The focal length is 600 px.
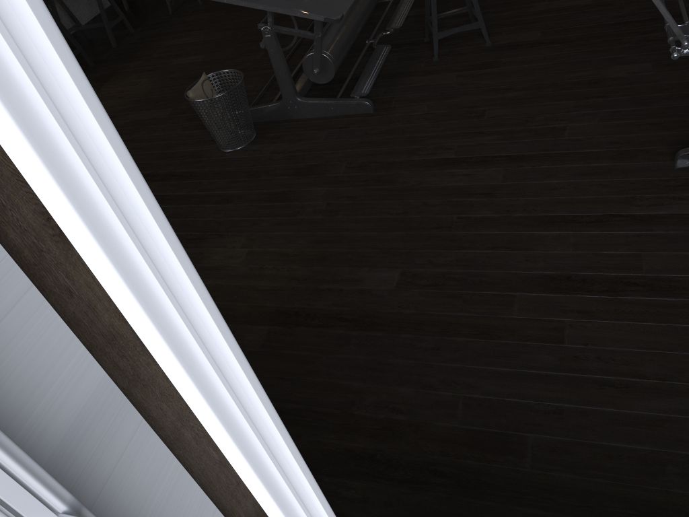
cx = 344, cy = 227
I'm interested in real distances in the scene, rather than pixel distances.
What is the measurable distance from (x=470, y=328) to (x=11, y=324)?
5.54ft

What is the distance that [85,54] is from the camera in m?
5.33

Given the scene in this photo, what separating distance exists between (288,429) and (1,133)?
1909 millimetres

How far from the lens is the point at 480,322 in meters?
2.08

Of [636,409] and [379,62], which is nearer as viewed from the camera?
[636,409]

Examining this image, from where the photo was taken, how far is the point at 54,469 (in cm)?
64

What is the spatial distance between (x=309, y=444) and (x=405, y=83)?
7.75ft

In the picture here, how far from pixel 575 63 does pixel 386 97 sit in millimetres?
1059

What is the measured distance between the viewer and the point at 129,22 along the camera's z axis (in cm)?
622

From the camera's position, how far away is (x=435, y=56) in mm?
3723

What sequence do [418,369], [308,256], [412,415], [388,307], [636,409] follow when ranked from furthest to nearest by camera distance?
[308,256] > [388,307] > [418,369] > [412,415] > [636,409]

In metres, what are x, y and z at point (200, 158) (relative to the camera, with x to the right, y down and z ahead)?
(-0.86, -0.41, 3.54)

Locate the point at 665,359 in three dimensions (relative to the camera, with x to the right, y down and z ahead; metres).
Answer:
(0.97, 0.40, 1.80)

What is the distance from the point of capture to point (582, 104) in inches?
116

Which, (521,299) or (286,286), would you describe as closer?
(521,299)

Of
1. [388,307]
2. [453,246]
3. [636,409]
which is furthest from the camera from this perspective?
[453,246]

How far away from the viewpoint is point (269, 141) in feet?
11.4

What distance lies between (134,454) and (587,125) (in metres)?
2.61

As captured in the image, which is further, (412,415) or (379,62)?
(379,62)

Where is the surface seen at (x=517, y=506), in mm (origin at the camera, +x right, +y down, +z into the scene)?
(460, 743, 1587)

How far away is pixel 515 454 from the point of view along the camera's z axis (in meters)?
1.70

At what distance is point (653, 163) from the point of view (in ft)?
8.17

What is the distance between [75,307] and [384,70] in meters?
3.35
